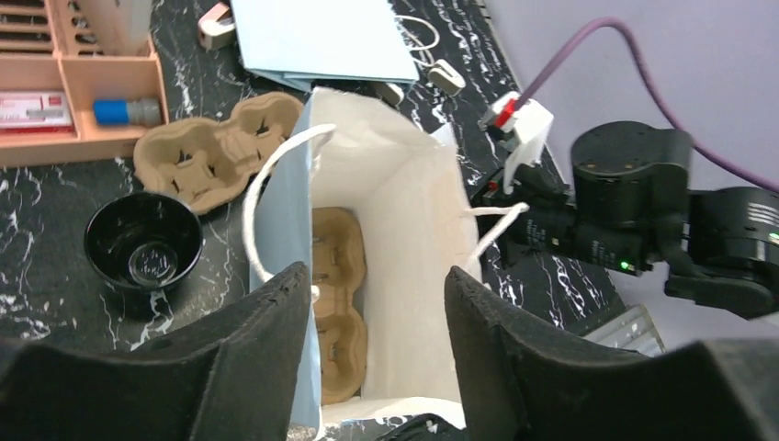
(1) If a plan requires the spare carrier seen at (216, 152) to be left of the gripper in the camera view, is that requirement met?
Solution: yes
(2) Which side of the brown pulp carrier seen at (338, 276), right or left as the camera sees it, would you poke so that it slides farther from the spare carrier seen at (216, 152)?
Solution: left
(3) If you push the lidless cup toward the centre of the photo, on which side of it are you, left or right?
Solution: left
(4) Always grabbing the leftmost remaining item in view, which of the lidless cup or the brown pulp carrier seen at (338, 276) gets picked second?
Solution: the brown pulp carrier
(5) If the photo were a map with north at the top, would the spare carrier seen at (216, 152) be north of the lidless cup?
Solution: yes
